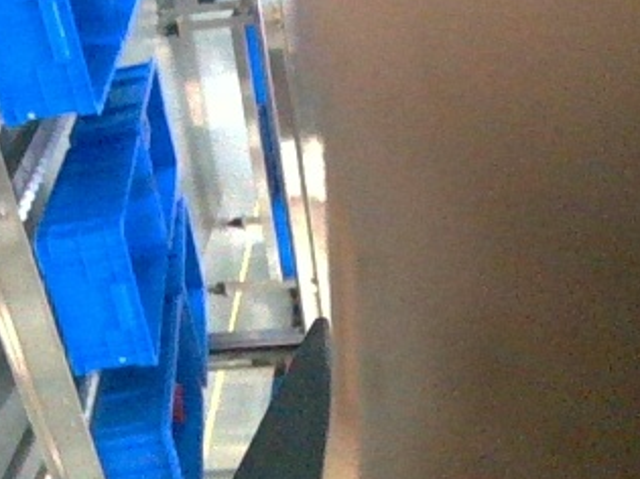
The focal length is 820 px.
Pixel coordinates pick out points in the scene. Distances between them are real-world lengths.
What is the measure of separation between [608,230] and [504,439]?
1.6 centimetres

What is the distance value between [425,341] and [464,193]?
0.038 ft

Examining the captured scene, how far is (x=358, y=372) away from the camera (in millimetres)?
64

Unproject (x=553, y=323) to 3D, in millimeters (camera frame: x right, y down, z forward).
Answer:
(14, 5, 48)

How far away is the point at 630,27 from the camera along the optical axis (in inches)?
1.59

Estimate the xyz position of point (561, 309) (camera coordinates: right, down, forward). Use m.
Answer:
(0.014, 0.004, 0.047)

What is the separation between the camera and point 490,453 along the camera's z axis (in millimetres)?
54

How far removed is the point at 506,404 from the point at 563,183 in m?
0.015

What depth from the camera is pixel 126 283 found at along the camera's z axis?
145.3 centimetres

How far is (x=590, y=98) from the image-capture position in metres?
0.042

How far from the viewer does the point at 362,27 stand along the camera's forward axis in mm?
48

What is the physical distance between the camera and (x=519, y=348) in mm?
50

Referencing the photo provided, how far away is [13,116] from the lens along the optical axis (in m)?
1.320

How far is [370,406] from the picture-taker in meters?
0.063

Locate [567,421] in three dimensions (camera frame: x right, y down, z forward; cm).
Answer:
(1.5, 1.1, 5.1)
